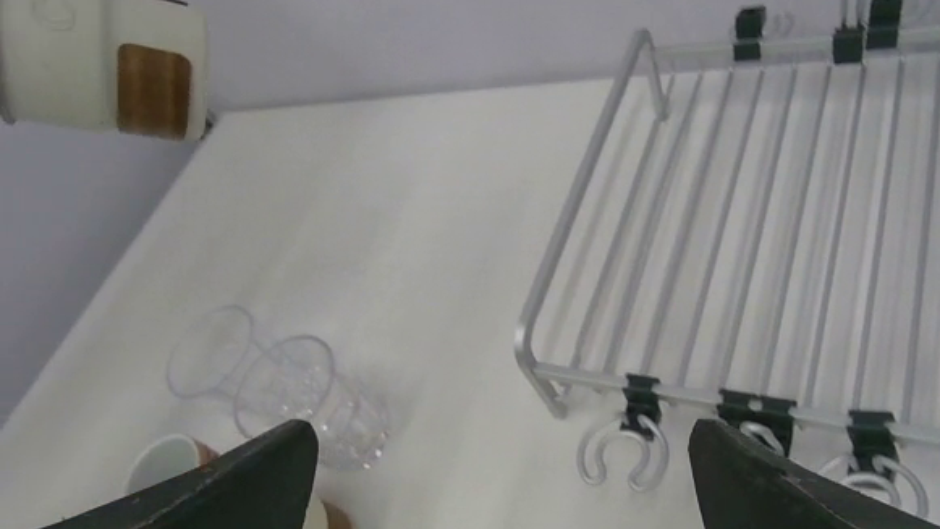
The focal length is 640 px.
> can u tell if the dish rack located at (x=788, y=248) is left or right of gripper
Right.
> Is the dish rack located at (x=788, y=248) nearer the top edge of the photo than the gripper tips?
Yes.
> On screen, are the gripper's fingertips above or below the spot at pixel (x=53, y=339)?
Below.
